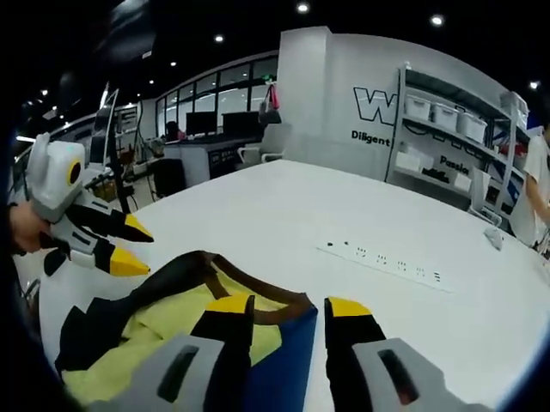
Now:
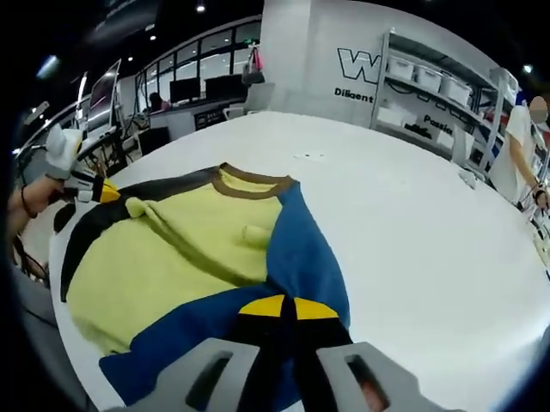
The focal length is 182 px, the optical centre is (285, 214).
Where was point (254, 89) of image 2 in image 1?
[271, 130]
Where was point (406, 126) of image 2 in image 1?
[423, 171]
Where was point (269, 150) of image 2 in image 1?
[283, 230]
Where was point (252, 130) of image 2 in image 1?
[264, 191]
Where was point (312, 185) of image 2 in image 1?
hidden
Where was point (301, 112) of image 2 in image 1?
[319, 161]
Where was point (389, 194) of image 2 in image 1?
[424, 299]
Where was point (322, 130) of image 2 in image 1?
[344, 191]
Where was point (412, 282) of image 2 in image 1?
out of view
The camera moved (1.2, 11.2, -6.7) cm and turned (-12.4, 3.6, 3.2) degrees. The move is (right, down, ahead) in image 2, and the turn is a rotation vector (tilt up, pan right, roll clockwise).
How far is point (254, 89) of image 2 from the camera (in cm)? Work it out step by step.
Same point in image 1: (271, 130)
Lens distortion: too large to triangulate
Depth ≈ 184.9 cm
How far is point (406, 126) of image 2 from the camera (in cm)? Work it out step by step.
Same point in image 1: (423, 171)
Lens distortion: too large to triangulate
Depth ≈ 149.8 cm
